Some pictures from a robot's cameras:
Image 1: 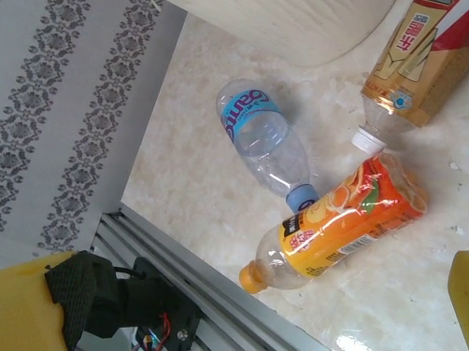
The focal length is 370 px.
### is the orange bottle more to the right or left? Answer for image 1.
right

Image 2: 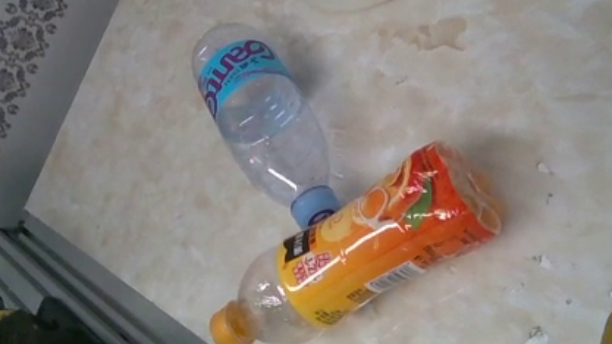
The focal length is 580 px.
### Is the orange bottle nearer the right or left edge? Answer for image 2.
right

